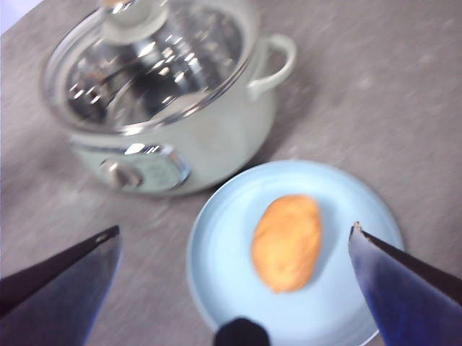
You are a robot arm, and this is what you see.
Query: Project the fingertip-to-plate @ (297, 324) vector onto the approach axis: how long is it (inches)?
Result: 4.4
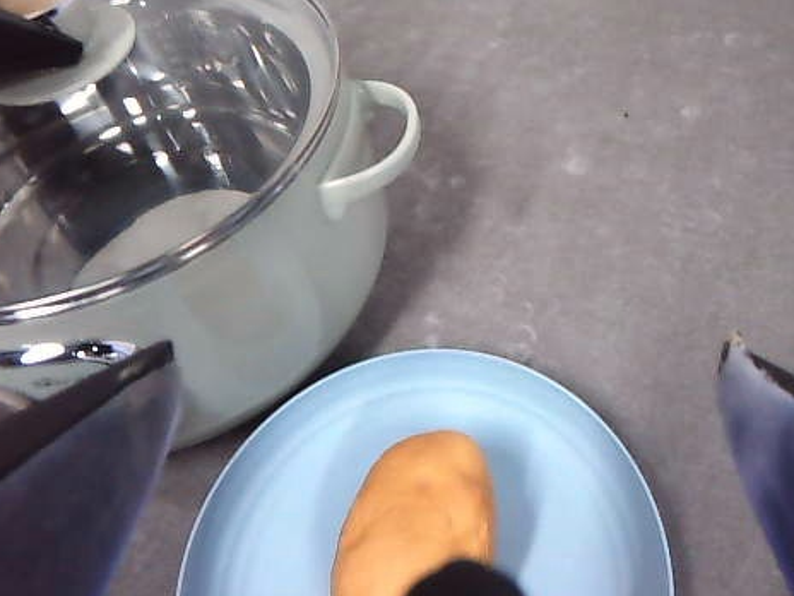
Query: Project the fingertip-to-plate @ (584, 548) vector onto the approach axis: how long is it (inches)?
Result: 5.7
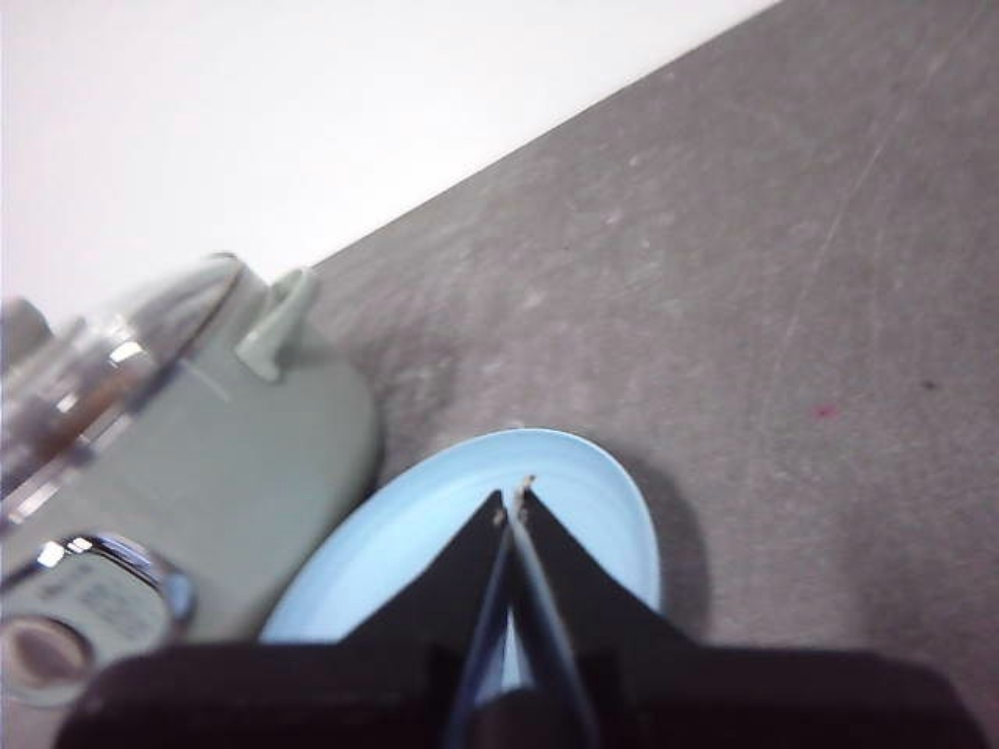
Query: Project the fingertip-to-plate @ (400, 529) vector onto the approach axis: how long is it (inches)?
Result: 7.5
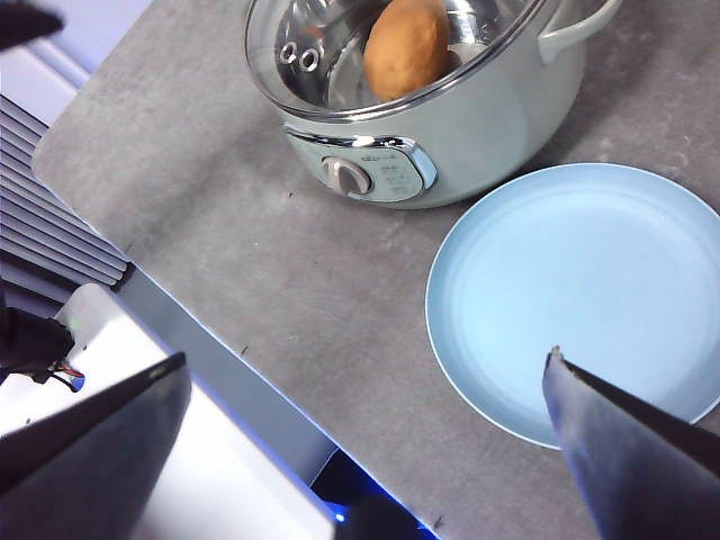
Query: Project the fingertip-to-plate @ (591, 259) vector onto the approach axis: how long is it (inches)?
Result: 8.8
